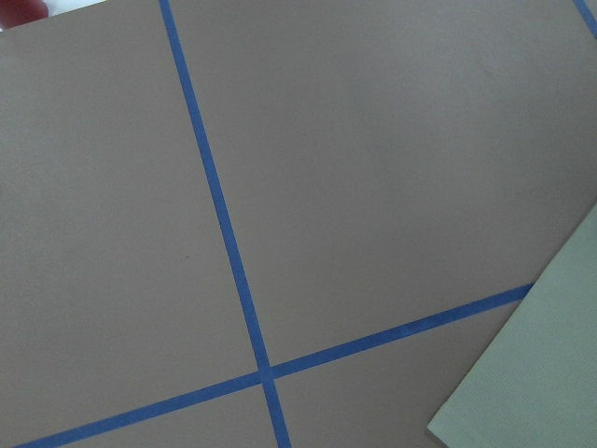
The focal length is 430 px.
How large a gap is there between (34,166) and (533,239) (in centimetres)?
45.1

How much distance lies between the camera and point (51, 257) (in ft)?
1.241

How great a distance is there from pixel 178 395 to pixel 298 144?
0.238 metres

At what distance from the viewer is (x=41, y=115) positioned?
41.3cm

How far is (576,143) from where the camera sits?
394 mm

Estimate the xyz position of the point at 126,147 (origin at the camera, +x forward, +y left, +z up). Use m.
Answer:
(0.403, 0.160, 0.074)

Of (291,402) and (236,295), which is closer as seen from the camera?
(291,402)

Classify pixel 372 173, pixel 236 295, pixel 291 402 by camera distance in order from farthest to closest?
pixel 372 173, pixel 236 295, pixel 291 402

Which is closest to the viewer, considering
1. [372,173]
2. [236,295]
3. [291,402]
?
[291,402]

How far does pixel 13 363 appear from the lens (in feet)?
1.170

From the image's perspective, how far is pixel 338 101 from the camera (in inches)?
16.13

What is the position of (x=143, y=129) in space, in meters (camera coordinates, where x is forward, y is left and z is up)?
(0.406, 0.146, 0.091)

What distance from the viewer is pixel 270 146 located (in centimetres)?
40.0

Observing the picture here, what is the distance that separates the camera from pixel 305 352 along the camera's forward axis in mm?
354

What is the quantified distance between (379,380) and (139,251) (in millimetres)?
229

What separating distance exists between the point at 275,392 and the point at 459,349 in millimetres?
153

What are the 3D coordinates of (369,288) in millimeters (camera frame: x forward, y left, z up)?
(366, -60, -52)

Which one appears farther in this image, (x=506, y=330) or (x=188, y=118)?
(x=188, y=118)

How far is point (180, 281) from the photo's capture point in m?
0.371

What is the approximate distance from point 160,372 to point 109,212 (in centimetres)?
14.7

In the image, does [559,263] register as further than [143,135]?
No

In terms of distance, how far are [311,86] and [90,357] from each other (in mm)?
309

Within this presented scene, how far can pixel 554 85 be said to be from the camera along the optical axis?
409mm
